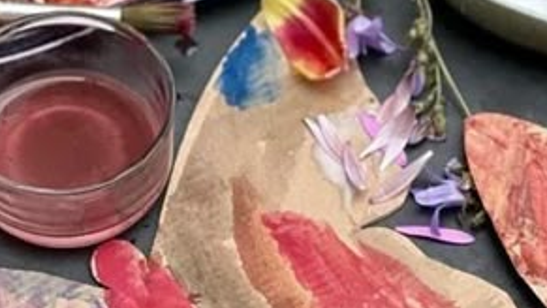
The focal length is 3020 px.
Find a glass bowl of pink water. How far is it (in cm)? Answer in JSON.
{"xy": [62, 128], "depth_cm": 111.0}
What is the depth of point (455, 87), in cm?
111.7
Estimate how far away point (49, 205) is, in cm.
106.4
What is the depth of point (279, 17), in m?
1.116
